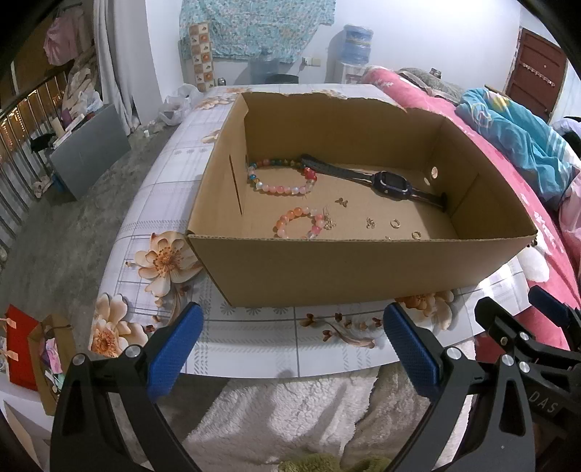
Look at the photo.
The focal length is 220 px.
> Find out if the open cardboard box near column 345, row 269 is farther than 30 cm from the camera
No.
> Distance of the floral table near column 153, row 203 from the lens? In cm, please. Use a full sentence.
The camera sees the floral table near column 153, row 203 at a depth of 26.7 cm.
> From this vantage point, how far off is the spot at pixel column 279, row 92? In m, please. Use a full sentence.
The spot at pixel column 279, row 92 sits 0.535 m from the camera.
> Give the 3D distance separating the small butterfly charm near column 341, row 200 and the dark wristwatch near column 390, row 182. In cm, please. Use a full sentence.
As the crow flies, the small butterfly charm near column 341, row 200 to the dark wristwatch near column 390, row 182 is 8.1 cm.
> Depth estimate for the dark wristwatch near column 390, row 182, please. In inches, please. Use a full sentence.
The dark wristwatch near column 390, row 182 sits 11.0 in from the camera.
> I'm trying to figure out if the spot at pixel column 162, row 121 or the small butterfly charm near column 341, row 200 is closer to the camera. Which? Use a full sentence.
Of the spot at pixel column 162, row 121 and the small butterfly charm near column 341, row 200, the one in front from the camera's view is the small butterfly charm near column 341, row 200.
